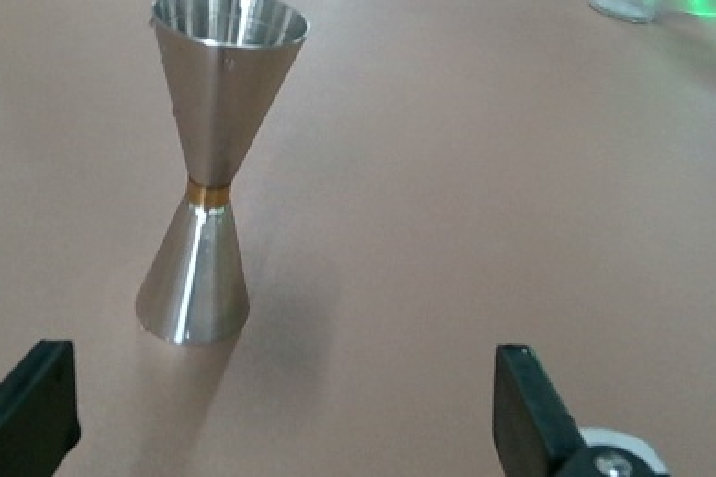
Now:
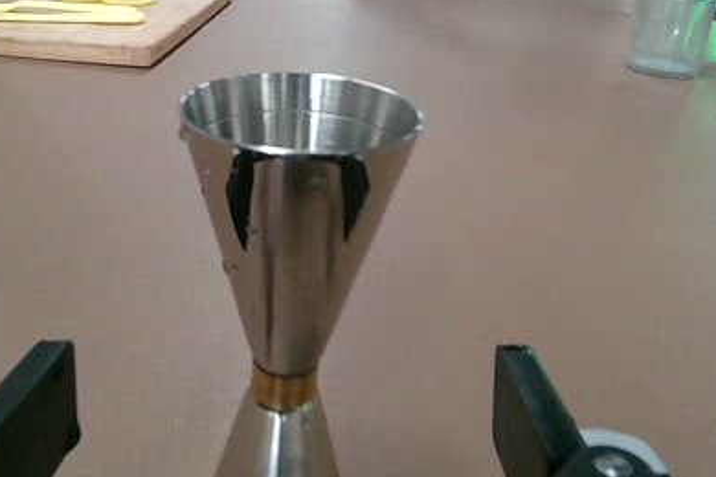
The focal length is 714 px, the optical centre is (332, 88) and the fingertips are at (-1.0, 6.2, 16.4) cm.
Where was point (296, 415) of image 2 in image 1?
[213, 214]
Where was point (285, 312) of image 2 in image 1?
[208, 146]
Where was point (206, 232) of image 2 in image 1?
[166, 91]
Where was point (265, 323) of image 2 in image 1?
[196, 153]
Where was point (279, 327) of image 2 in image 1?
[205, 156]
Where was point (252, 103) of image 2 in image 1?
[201, 7]
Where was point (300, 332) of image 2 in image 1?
[217, 160]
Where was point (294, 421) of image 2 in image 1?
[212, 217]
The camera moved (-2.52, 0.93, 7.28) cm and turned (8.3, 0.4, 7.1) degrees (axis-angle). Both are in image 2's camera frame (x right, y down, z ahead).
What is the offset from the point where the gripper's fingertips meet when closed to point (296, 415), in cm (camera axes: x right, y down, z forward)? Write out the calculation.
Same point in image 1: (213, 214)
Lens distortion: small
Without the rotation = (213, 214) rotated by (-8.3, -0.4, -7.1) degrees = (227, 339)
Parallax in y = 339 - 415 = -76 px
Pixels from centre = 339 - 88 = 251 px
Depth = (focal length · move down - pixels from centre · move ahead) / parallax = (714 · 0.93 - 251 · 7.28) / (-76) = (664.02 - 1827.28) / (-76) = -1163.26 / (-76) = 15.3 cm
Right of the camera = (x - centre x) · depth / focal length = (296 - 332) · 15.3 / 714 = -0.8 cm
Down from the camera = (y - centre y) · depth / focal length = (415 - 88) · 15.3 / 714 = 7.0 cm
Offset = (right, down, depth) - fingertips = (-0.8, 7.0, 15.3) - (-1.0, 6.2, 16.4) = (0.2, 0.8, -1.1) cm
Between the fingers? yes
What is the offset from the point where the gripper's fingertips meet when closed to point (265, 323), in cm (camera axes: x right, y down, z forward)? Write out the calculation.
Same point in image 1: (196, 153)
Lens distortion: small
Without the rotation = (196, 153) rotated by (-8.3, -0.4, -7.1) degrees = (203, 277)
Parallax in x = 203 - 265 = -62 px
Pixels from centre = 203 - 332 = -129 px
Depth = (focal length · move right - pixels from centre · move ahead) / parallax = (714 · (-2.52) - (-129) · 7.28) / (-62) = (-1799.28 - (-939.12)) / (-62) = -860.16 / (-62) = 13.9 cm
Right of the camera = (x - centre x) · depth / focal length = (265 - 332) · 13.9 / 714 = -1.3 cm
Down from the camera = (y - centre y) · depth / focal length = (323 - 88) · 13.9 / 714 = 4.6 cm
Offset = (right, down, depth) - fingertips = (-1.3, 4.6, 13.9) - (-1.0, 6.2, 16.4) = (-0.3, -1.6, -2.5) cm
Between the fingers? no
